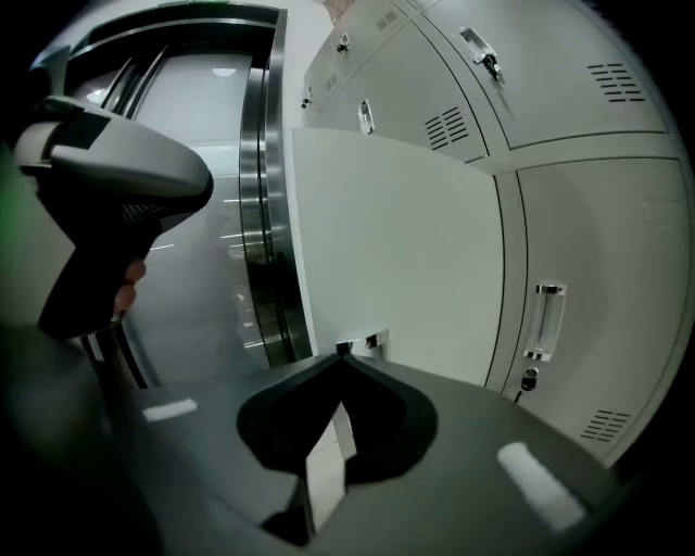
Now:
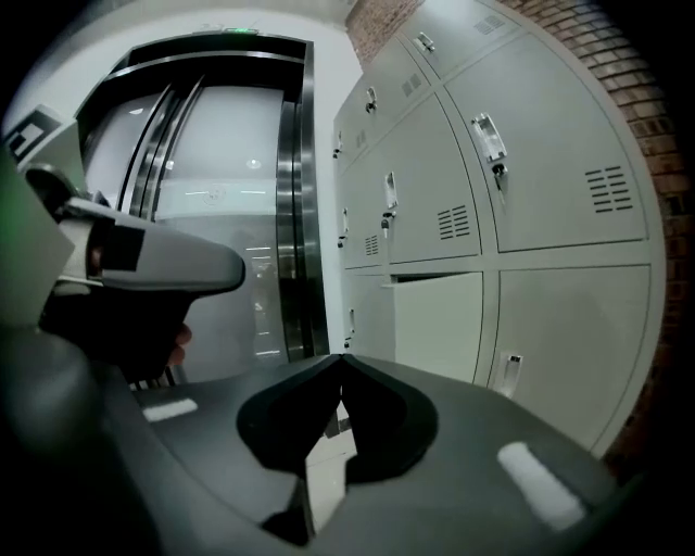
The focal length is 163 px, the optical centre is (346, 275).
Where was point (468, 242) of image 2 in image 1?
[469, 145]
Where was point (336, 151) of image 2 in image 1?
[305, 101]
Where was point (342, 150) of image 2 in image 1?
[312, 100]
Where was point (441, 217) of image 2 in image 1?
[429, 126]
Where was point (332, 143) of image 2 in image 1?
[302, 96]
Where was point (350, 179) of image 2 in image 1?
[320, 125]
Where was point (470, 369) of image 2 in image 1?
[494, 317]
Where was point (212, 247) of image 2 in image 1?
moved
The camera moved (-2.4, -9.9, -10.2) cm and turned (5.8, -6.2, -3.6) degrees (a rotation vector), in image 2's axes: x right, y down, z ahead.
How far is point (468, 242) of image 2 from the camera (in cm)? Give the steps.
Match in image 1: (469, 145)
Lens distortion: too large to triangulate
Depth by eye ≈ 26.7 cm
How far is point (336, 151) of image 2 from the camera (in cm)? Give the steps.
Match in image 1: (305, 101)
Lens distortion: too large to triangulate
Depth by eye ≈ 68.7 cm
